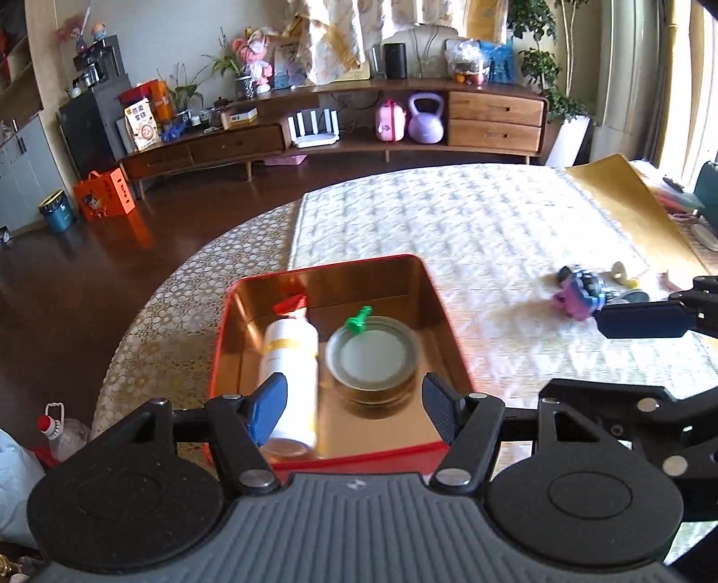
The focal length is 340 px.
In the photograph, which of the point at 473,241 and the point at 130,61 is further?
the point at 130,61

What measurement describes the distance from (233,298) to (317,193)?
11.80 inches

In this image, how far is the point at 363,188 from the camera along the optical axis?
1.757 feet

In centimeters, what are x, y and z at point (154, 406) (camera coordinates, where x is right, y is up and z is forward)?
(-5.8, -3.1, 8.1)

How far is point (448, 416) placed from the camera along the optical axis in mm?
106

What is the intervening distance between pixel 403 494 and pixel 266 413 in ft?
0.214

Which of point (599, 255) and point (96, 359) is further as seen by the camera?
point (96, 359)

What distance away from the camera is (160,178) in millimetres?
1985

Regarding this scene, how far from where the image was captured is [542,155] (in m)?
1.478

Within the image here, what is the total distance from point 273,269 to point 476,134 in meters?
1.461

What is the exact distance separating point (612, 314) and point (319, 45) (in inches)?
71.60

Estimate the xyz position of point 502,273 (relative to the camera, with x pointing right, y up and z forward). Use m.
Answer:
(0.172, 0.030, 0.369)

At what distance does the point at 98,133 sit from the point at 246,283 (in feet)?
7.230

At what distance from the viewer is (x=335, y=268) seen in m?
0.307

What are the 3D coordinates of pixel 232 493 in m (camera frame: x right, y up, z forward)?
(-0.025, -0.039, 0.056)

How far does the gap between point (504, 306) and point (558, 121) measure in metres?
1.576

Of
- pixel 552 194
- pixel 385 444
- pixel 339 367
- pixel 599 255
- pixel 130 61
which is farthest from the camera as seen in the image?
pixel 130 61

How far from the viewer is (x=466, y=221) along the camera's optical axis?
0.450 m

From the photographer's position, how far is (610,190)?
1.675 feet

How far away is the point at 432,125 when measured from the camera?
1454 millimetres

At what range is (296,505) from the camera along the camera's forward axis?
52 mm

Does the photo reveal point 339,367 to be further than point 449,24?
No

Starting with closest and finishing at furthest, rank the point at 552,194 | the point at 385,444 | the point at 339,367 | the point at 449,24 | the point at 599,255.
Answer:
the point at 385,444 < the point at 339,367 < the point at 599,255 < the point at 552,194 < the point at 449,24
